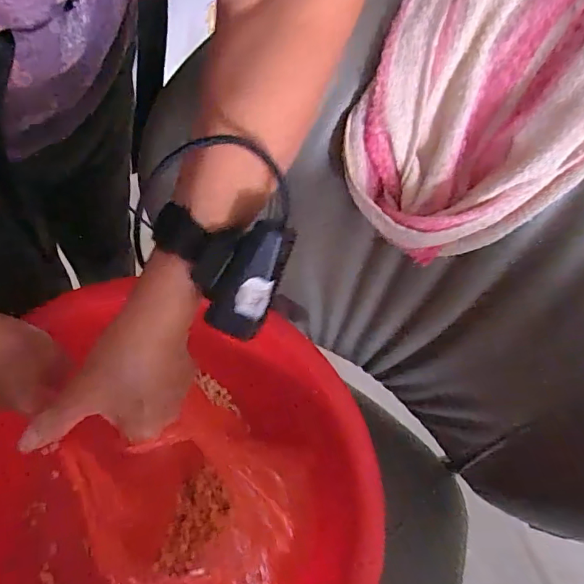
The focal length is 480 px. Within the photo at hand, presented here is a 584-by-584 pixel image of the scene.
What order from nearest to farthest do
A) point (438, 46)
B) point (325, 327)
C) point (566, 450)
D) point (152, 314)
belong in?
point (152, 314) < point (438, 46) < point (566, 450) < point (325, 327)

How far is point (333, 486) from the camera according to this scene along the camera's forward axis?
448 millimetres

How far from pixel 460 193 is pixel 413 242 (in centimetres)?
4.8

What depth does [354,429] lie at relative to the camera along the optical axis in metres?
0.46

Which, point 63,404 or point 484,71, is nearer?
point 63,404

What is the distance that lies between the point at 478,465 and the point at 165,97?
1.516ft

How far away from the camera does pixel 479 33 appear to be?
0.35 m

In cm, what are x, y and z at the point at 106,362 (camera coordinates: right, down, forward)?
(-12.0, 4.5, 28.3)

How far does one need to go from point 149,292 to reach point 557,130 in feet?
0.92

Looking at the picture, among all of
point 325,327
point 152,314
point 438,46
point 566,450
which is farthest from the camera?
point 325,327

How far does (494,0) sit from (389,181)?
0.421 ft

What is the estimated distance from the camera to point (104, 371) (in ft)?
0.93

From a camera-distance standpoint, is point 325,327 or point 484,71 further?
point 325,327

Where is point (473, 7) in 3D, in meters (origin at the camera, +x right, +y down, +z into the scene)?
(0.113, -0.188, 0.350)

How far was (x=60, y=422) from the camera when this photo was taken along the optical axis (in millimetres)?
290

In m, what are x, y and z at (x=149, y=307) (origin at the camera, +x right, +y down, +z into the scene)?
(-0.090, 0.010, 0.281)

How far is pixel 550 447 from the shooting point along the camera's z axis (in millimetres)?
460

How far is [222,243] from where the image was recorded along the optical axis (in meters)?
0.27

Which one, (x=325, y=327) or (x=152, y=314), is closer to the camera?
(x=152, y=314)

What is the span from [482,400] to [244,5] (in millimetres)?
416

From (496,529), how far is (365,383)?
70.6cm

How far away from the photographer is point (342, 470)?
45.1 cm

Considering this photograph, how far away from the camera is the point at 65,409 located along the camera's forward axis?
0.29 m
